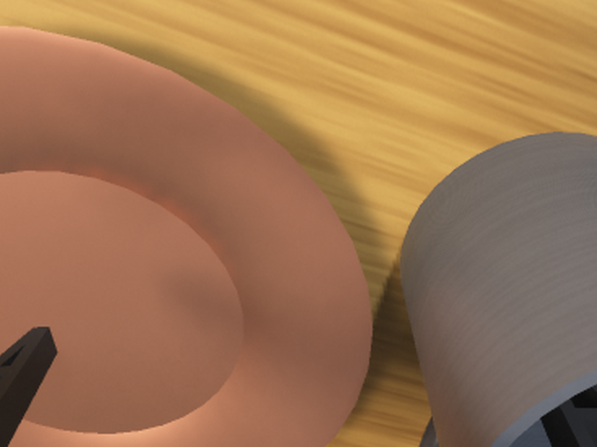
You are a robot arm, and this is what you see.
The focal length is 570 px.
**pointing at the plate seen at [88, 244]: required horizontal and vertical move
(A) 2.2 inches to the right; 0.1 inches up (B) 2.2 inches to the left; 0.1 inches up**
B

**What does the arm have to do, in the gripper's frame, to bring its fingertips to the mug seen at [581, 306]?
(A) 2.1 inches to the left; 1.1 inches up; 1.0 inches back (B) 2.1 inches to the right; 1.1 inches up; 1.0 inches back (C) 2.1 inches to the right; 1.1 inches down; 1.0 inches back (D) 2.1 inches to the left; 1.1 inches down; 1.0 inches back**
B

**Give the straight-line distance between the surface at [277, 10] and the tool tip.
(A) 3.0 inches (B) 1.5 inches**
A

